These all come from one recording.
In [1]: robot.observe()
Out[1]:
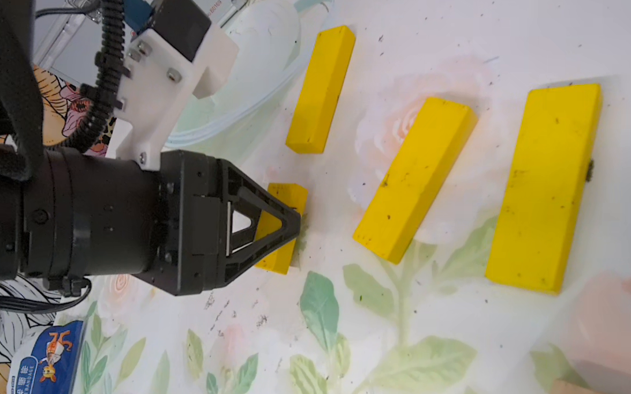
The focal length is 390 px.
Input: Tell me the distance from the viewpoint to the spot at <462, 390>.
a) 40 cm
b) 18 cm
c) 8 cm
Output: b) 18 cm
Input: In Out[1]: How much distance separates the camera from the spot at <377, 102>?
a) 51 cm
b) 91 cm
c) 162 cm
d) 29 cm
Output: d) 29 cm
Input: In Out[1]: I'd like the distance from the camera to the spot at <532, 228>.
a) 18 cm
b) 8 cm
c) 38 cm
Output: a) 18 cm
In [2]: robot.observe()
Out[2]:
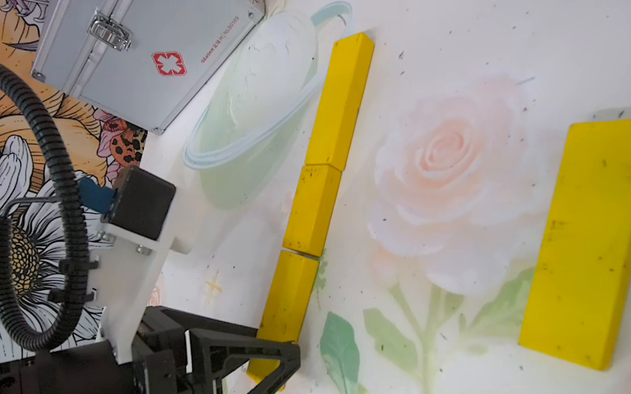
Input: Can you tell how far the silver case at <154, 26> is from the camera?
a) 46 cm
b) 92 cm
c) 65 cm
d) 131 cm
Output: a) 46 cm
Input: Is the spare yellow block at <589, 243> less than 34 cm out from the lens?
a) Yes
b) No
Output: a) Yes
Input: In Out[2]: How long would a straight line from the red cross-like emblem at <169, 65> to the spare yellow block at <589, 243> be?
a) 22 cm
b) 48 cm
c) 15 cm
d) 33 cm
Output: b) 48 cm
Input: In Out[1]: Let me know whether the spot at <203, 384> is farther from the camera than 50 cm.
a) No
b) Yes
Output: a) No
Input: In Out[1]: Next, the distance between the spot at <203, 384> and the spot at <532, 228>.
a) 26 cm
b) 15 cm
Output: a) 26 cm
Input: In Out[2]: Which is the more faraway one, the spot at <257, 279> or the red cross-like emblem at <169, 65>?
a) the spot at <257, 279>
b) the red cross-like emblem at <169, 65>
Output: b) the red cross-like emblem at <169, 65>
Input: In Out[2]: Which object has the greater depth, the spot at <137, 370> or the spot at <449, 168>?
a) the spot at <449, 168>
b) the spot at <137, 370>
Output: a) the spot at <449, 168>
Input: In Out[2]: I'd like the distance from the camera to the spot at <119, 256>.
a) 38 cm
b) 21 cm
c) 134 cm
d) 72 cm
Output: b) 21 cm
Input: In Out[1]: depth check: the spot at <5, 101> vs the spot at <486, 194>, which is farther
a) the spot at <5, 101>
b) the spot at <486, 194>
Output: b) the spot at <486, 194>
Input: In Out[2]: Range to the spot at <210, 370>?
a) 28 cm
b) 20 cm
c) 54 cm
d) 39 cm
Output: b) 20 cm
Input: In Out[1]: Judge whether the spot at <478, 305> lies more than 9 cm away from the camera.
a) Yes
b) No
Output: a) Yes
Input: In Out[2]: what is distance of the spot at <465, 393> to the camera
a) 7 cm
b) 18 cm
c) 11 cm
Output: b) 18 cm
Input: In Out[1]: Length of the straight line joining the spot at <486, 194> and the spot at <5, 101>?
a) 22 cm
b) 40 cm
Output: a) 22 cm
